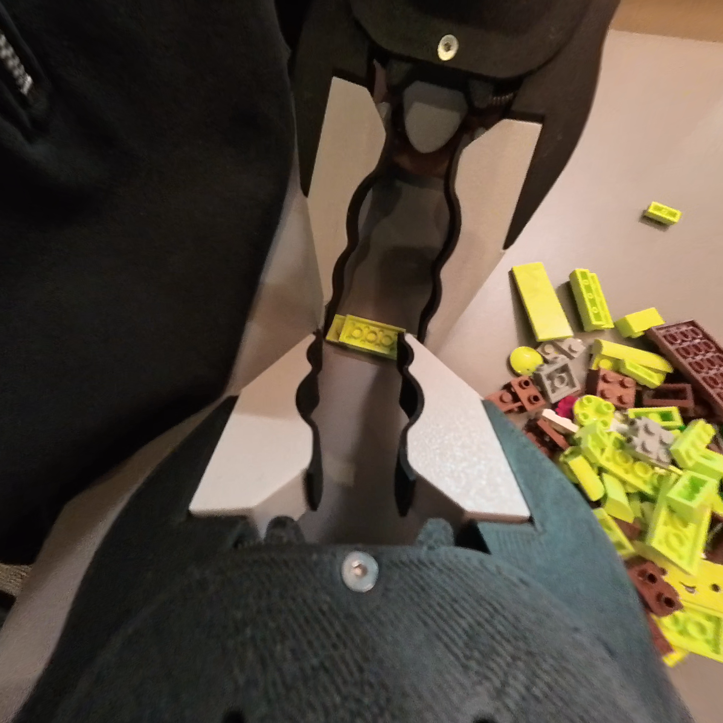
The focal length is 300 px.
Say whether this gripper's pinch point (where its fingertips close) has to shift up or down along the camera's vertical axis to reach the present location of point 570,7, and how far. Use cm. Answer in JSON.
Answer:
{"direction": "up", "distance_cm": 8.8}

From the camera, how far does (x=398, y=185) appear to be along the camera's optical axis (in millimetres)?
195

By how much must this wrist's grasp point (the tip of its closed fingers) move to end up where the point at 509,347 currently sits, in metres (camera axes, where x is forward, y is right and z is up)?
(0.008, 0.078, -0.007)

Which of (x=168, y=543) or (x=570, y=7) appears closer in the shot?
(x=168, y=543)

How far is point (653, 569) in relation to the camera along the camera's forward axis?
11.2 centimetres

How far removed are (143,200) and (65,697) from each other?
157 millimetres

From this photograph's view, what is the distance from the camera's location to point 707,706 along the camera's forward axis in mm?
115

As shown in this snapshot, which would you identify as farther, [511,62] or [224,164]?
[224,164]

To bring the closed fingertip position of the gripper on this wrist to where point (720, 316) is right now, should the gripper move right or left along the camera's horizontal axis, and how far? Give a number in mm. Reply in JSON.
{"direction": "right", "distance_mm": 190}

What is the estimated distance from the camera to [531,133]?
0.341 feet

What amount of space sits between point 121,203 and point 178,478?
12.4 cm

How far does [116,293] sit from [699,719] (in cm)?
28.0

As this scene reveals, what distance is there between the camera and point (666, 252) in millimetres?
173

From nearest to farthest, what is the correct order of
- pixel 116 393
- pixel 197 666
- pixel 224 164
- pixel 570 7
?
1. pixel 197 666
2. pixel 570 7
3. pixel 116 393
4. pixel 224 164

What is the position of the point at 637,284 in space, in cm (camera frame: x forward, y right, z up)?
(16.8, 15.3, 4.3)

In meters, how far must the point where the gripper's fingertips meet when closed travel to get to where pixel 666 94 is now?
0.274

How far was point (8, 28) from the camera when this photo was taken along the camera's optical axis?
87 mm

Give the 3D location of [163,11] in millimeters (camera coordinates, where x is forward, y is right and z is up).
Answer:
(119, -78, 137)

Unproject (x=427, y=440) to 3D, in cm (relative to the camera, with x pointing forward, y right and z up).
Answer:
(7.9, 1.7, -2.0)

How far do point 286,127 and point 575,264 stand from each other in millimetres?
187

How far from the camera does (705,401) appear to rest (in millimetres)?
137

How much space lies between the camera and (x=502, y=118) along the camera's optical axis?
0.108 meters

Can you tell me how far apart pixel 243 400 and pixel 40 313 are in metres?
0.088

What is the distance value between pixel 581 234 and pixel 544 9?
12.1 centimetres

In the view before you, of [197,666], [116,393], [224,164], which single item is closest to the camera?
[197,666]

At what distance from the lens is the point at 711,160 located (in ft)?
0.623

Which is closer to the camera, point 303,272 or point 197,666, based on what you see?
point 197,666
